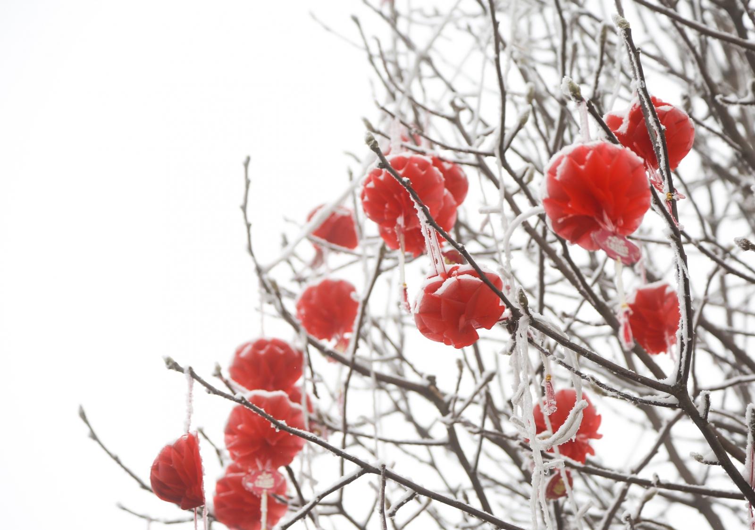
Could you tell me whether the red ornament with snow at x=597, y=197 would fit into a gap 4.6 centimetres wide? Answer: No.
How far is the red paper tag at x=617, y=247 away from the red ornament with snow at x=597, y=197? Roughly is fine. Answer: 5 centimetres.
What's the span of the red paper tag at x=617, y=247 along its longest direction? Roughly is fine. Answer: 4 centimetres.
